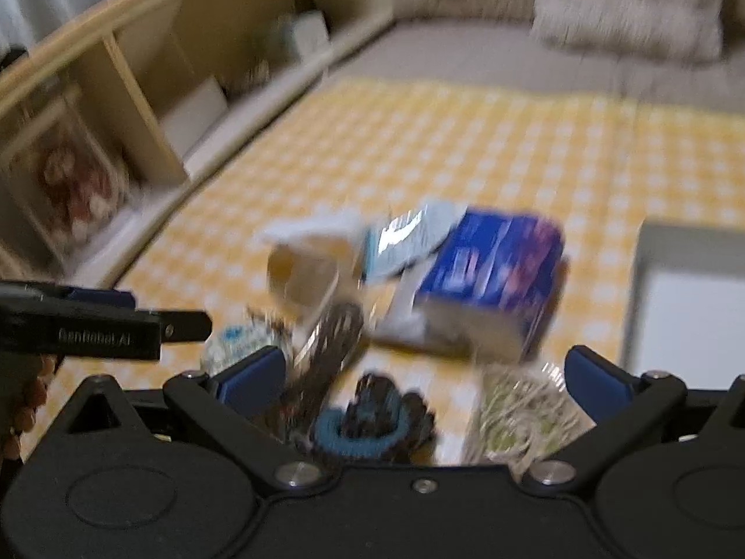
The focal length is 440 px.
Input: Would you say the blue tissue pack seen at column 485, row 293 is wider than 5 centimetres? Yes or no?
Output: Yes.
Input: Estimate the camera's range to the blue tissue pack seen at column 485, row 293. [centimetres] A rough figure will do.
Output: 29 centimetres.
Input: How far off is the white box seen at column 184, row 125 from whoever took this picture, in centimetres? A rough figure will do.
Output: 61 centimetres.
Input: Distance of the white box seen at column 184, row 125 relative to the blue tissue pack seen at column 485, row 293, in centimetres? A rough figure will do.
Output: 59 centimetres.
